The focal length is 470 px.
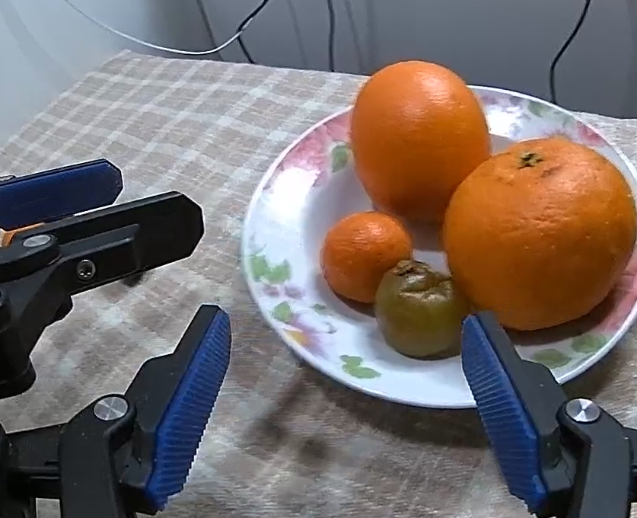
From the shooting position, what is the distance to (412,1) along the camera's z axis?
41.8cm

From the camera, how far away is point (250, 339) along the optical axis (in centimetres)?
20.8

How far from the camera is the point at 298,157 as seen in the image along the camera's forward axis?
0.235 m

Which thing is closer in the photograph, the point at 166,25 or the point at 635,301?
the point at 635,301

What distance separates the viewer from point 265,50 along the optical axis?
57.6 centimetres

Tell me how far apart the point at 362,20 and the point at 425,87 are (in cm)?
34.1

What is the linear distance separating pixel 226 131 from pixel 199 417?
258 mm

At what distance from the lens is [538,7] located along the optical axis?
1.150 ft

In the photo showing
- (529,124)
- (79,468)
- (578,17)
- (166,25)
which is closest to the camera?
(79,468)

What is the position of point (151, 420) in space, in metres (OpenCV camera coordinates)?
(-0.031, 0.030, 0.079)

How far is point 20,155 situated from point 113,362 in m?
0.287

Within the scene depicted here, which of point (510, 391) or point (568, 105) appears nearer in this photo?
point (510, 391)

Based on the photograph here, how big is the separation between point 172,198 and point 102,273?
0.029 m

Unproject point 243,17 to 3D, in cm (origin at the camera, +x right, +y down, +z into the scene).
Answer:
(-10.3, -31.2, 55.2)

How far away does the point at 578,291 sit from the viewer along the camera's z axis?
0.442 feet

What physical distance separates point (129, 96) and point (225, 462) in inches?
13.93

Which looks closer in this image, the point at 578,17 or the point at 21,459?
the point at 21,459

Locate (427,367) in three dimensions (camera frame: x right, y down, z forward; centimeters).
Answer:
(3.7, 3.9, 15.9)

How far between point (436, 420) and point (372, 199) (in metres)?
0.101

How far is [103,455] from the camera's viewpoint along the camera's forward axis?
2.67 inches

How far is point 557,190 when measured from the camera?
0.441 ft

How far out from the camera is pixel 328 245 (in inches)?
7.38

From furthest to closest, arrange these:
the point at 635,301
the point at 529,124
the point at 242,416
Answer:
the point at 529,124, the point at 242,416, the point at 635,301
